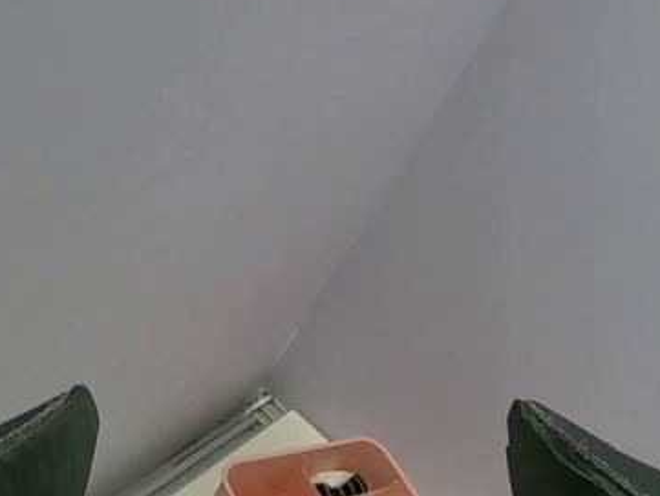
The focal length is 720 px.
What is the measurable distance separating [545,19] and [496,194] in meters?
0.173

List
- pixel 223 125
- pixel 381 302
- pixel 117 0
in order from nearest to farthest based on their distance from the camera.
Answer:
pixel 117 0
pixel 223 125
pixel 381 302

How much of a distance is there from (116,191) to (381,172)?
391 millimetres

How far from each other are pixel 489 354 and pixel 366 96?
1.125 feet

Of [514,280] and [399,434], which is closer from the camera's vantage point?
[514,280]

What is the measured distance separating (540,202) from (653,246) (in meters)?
0.117

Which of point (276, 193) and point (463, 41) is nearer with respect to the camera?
point (276, 193)

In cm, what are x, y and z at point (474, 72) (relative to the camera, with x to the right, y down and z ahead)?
(14.7, -17.7, 75.1)

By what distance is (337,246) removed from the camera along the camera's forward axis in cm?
80.5

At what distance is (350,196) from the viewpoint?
0.727 metres

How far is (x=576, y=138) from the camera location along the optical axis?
28.08 inches

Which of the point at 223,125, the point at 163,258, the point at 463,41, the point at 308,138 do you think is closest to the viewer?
the point at 223,125

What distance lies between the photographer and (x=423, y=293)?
82.1 cm

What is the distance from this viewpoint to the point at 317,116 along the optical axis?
550 millimetres

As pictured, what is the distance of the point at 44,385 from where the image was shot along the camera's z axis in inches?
18.57

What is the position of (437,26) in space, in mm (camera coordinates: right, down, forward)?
(91, -185, 626)

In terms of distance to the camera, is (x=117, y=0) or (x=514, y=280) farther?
(x=514, y=280)

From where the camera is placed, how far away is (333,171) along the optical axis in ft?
2.124

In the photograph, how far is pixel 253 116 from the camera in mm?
476

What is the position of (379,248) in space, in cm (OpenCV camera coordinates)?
(5.7, 0.1, 83.6)

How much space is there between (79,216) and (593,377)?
1.851 feet

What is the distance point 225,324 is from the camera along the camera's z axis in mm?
680

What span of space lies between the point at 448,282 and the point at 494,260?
5.9 centimetres
